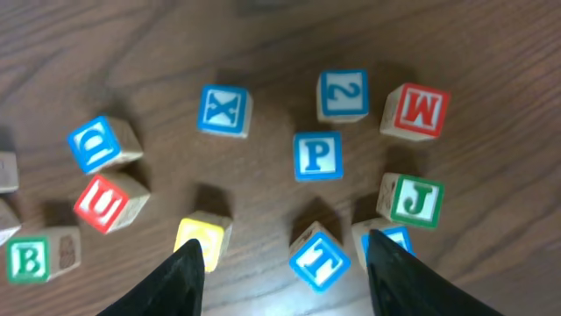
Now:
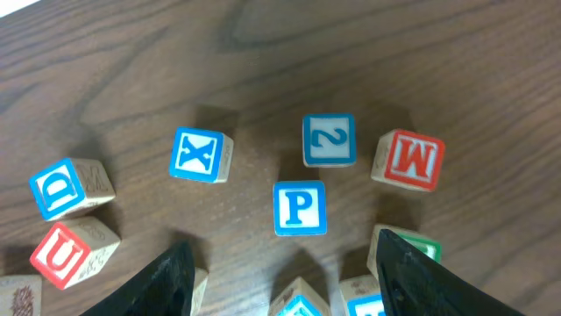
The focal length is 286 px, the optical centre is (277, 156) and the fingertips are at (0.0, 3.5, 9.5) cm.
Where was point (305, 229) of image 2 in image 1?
[323, 174]
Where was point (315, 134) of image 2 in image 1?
[331, 89]
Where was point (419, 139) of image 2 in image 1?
[426, 91]
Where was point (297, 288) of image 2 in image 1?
[315, 229]
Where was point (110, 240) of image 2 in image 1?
[143, 192]
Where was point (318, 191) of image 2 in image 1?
[335, 140]
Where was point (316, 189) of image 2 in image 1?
[333, 138]
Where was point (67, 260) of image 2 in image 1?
[107, 207]
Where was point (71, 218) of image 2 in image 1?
[107, 172]
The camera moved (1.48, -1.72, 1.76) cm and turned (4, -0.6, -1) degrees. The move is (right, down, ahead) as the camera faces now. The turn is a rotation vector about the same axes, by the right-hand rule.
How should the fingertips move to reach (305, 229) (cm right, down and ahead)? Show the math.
In image 1: (323, 174)
Lens distortion: small
Corrected for the turn = (323, 174) rotated by (-4, 0.6, 1) degrees = (326, 195)
Parallax in y = 195 − 229 = -34 px
Pixels from centre = 195 − 156 = 39 px
Depth = (focal length × move down − pixels from centre × move ahead) ÷ parallax = (286 × (-1.72) − 39 × 1.76) ÷ (-34) = (-491.92 − 68.64) ÷ (-34) = -560.56 ÷ (-34) = 16.5 cm
Right of the camera = (x − centre x) × depth ÷ focal length = (305 − 277) × 16.5 ÷ 286 = 1.6 cm
Down from the camera = (y − centre y) × depth ÷ focal length = (229 − 156) × 16.5 ÷ 286 = 4.2 cm
Offset = (right, down, depth) − fingertips = (1.6, 4.2, 16.5) − (0.0, 3.5, 9.5) = (1.6, 0.7, 7.0) cm
Would the fingertips close on that exact spot? no
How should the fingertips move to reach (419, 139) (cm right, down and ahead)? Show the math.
In image 1: (426, 91)
Lens distortion: small
Corrected for the turn = (426, 91) rotated by (-4, 0.6, 1) degrees = (429, 114)
Parallax in y = 114 − 139 = -25 px
Pixels from centre = 114 − 156 = -42 px
Depth = (focal length × move down − pixels from centre × move ahead) ÷ parallax = (286 × (-1.72) − (-42) × 1.76) ÷ (-25) = (-491.92 − (-73.92)) ÷ (-25) = -418 ÷ (-25) = 16.7 cm
Right of the camera = (x − centre x) × depth ÷ focal length = (419 − 277) × 16.7 ÷ 286 = 8.3 cm
Down from the camera = (y − centre y) × depth ÷ focal length = (139 − 156) × 16.7 ÷ 286 = -1.0 cm
Offset = (right, down, depth) − fingertips = (8.3, -1.0, 16.7) − (0.0, 3.5, 9.5) = (8.3, -4.5, 7.2) cm
Would the fingertips close on that exact spot? no
